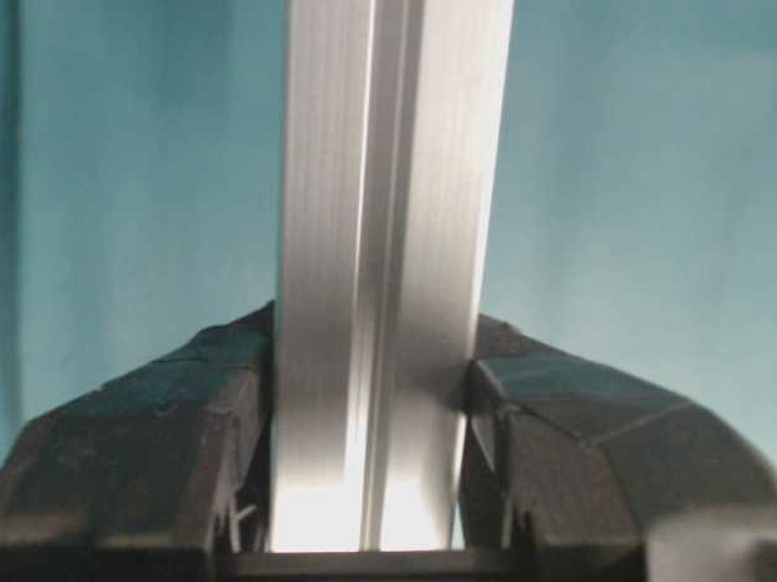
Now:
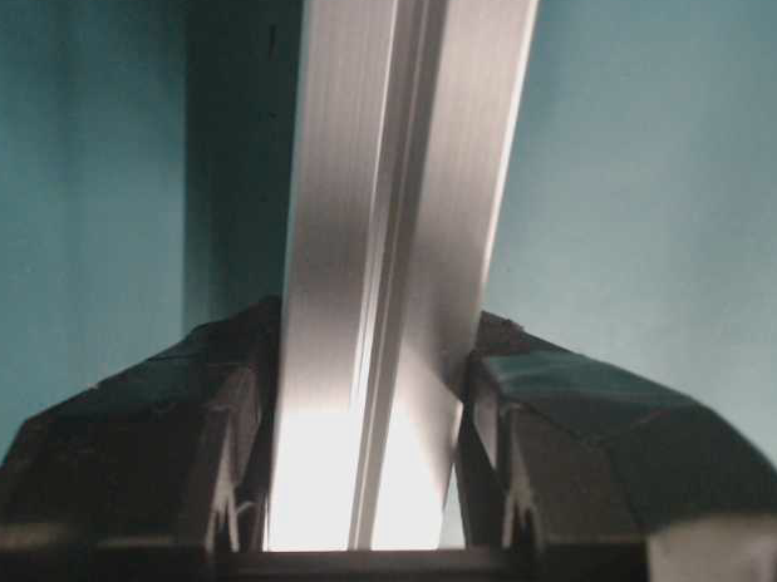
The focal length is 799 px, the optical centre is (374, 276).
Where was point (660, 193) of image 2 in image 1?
[524, 140]
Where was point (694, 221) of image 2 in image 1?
[542, 154]
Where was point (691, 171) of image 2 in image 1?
[537, 128]
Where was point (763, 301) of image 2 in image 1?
[582, 196]
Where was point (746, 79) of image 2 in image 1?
[557, 84]
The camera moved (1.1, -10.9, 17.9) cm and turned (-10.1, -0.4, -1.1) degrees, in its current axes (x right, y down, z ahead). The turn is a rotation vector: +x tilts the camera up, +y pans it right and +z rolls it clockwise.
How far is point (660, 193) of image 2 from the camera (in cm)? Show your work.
Same point in image 1: (524, 140)
Lens distortion: small
With the camera's turn undone = (524, 140) rotated by (10.1, 0.4, 1.1) degrees = (541, -8)
Shift in y = -8 − 193 = -201 px
Pixels from centre = -8 − 276 = -284 px
Depth = (focal length × move down − pixels from centre × move ahead) / shift = (799 × (-10.9) − (-284) × 17.9) / (-201) = (-8709.1 − (-5083.6)) / (-201) = -3625.5 / (-201) = 18.0 cm
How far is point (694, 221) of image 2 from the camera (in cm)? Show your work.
Same point in image 1: (542, 154)
Lens distortion: small
With the camera's turn undone = (542, 154) rotated by (10.1, 0.4, 1.1) degrees = (559, 8)
Shift in y = 8 − 221 = -213 px
Pixels from centre = 8 − 276 = -268 px
Depth = (focal length × move down − pixels from centre × move ahead) / shift = (799 × (-10.9) − (-268) × 17.9) / (-213) = (-8709.1 − (-4797.2)) / (-213) = -3911.9 / (-213) = 18.4 cm
